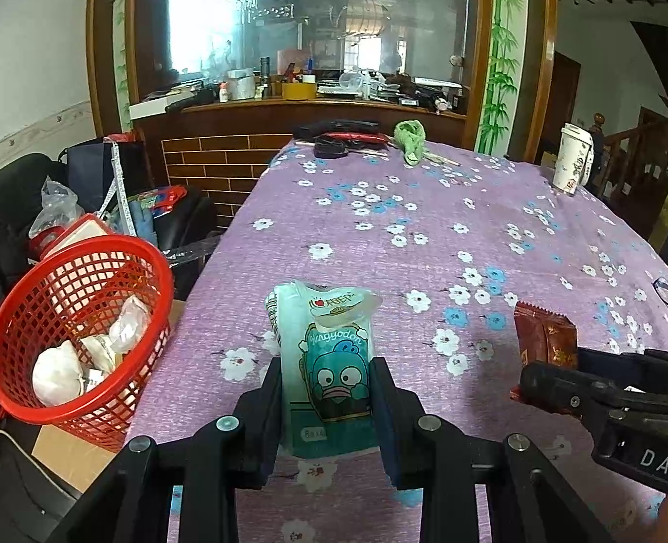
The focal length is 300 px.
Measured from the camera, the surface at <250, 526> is 4.3 inches away.
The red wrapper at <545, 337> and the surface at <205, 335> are 8.9 inches apart.
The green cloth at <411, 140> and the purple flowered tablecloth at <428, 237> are 14.5 inches apart.
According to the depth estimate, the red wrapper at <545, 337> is 5.3 inches from the camera.
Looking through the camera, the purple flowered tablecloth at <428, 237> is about 13.3 inches away.
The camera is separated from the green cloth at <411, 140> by 23.7 inches.
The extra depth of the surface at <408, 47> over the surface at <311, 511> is 27.0 inches.
